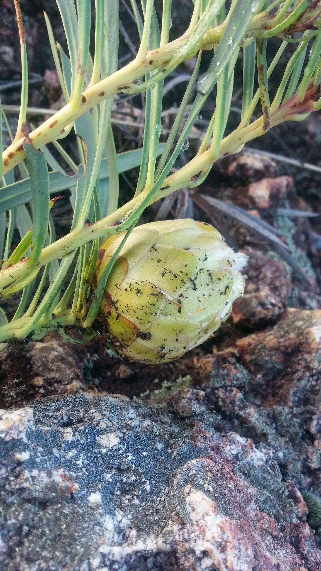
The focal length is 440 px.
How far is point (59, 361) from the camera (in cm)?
18.6
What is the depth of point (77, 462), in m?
0.141
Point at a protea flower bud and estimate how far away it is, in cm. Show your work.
Pixel: (168, 289)
Edges: (113, 343), (220, 234)
Apparent size = sqrt((220 - 113)^2 + (343 - 234)^2) = 153 px
Actual size: about 5.6 cm
Distance from the camera = focal length * actual size / apparent size = 440 * 5.6 / 153 = 16.1 cm
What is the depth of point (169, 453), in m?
0.157
